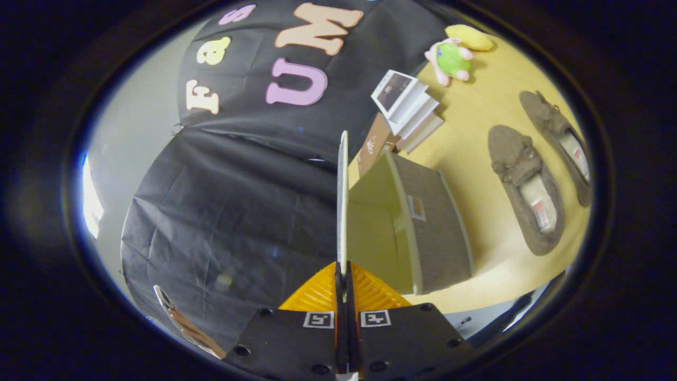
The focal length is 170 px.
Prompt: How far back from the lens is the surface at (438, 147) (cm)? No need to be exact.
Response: ~39 cm

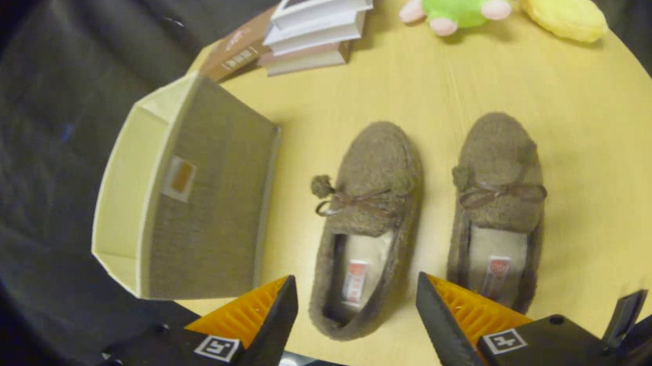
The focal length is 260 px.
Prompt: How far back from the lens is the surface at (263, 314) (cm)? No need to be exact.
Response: ~10 cm

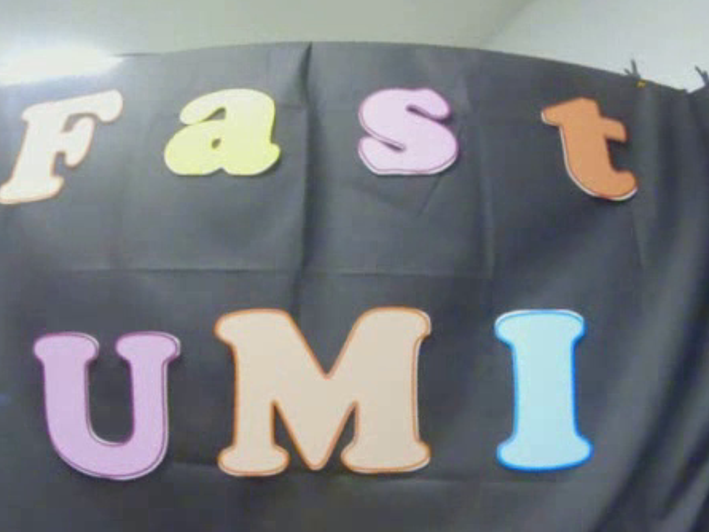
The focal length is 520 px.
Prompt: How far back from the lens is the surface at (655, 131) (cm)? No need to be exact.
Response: ~95 cm

